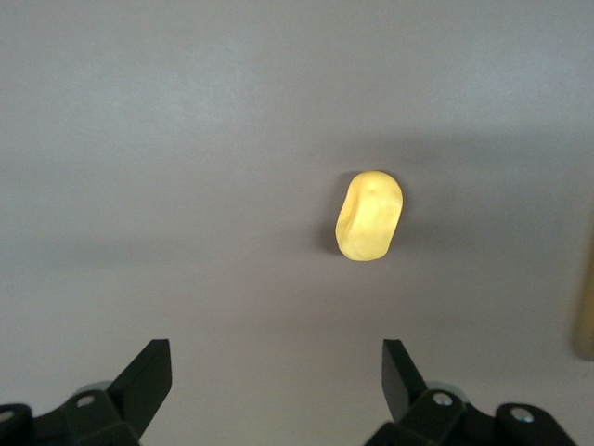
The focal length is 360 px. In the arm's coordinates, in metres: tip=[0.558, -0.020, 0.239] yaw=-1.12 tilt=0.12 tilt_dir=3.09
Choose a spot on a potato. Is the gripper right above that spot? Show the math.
Potato: pixel (372, 206)
Going straight down, the gripper lands at: (302, 242)
Offset right in the picture: about 0.067 m
Offset up in the picture: about 0.047 m
Picture right, in the arm's axes = (cos(yaw), sin(yaw)) = (cos(-1.12), sin(-1.12)) = (0.436, -0.900)
Picture up, in the arm's axes = (-sin(yaw), cos(yaw)) = (0.900, 0.436)
Move = offset right * picture right + offset up * picture up = 0.067 * (0.436, -0.900) + 0.047 * (0.900, 0.436) = (0.072, -0.040) m
New position = tip + move = (0.558, -0.020) + (0.072, -0.040) = (0.630, -0.060) m
Length of the move = sqrt(0.072^2 + (-0.040)^2) = 0.082 m
Lined up (within 0.02 m)? 0.082 >= 0.02, so no
